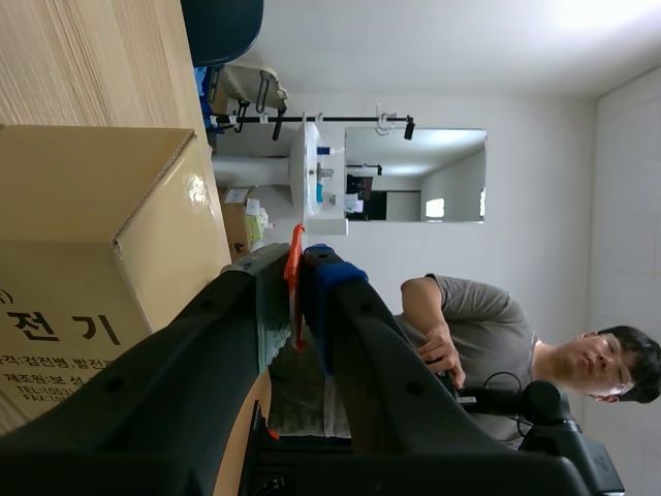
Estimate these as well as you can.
If I'm looking through this camera, how far away is pixel column 40, row 159 (meters)?
About 0.187 m.
Say which is nearer to the lens: pixel column 530, row 243 or pixel column 201, row 210.
It's pixel column 201, row 210.
For pixel column 473, row 40 and pixel column 309, row 384, whose distance to the camera is larger?
Pixel column 473, row 40 sits farther back.
Which has the larger distance to the camera, pixel column 337, row 284 or pixel column 524, row 130?
Pixel column 524, row 130 is deeper.
